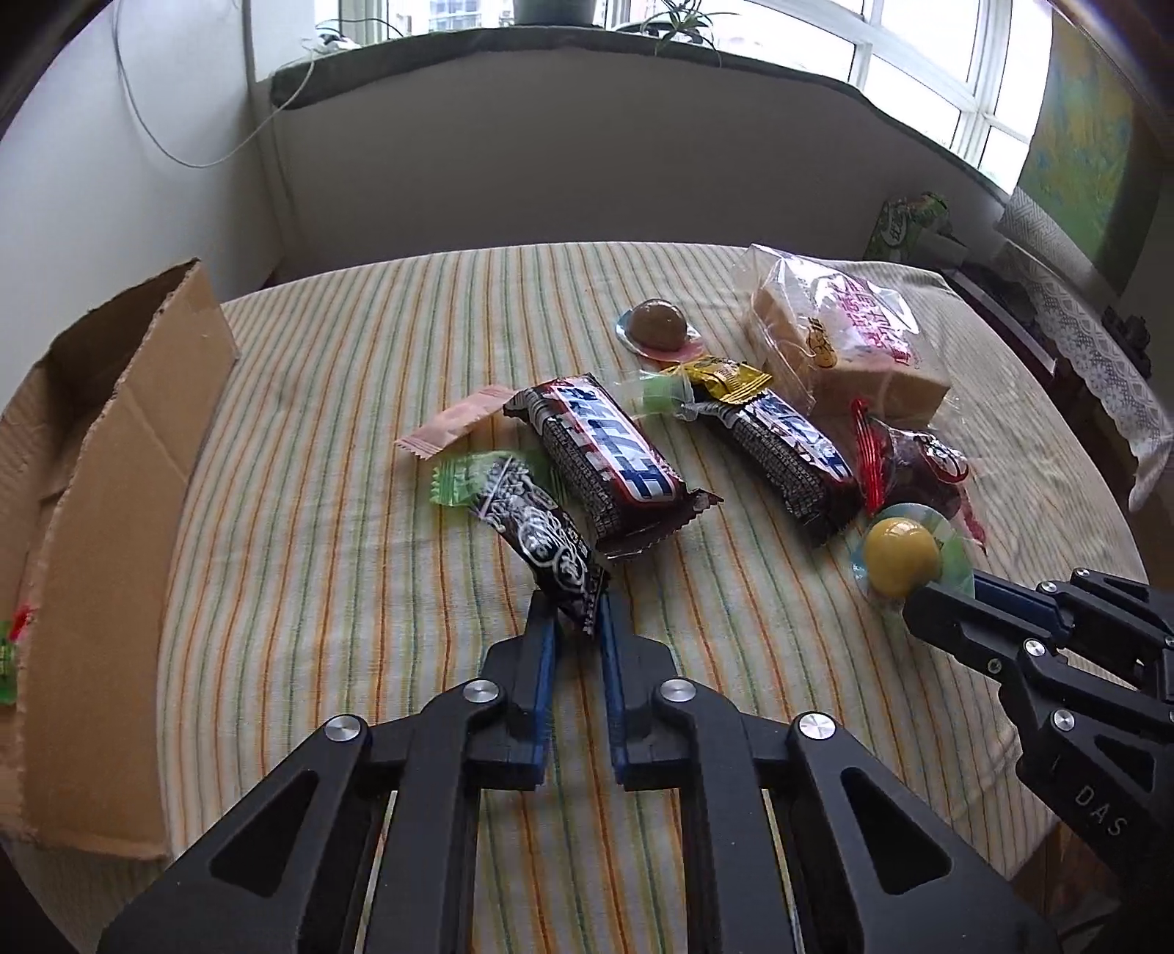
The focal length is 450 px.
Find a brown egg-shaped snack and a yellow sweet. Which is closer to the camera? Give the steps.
Brown egg-shaped snack: at (658, 326), depth ~ 19.2 cm
Yellow sweet: at (902, 558), depth ~ 10.7 cm
Compare the depths: 10.7 < 19.2
Answer: yellow sweet
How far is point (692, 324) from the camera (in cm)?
21.5
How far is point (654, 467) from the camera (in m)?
0.135
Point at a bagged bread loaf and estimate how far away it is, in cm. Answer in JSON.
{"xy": [837, 339], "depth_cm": 16.3}
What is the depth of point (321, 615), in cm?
11.6
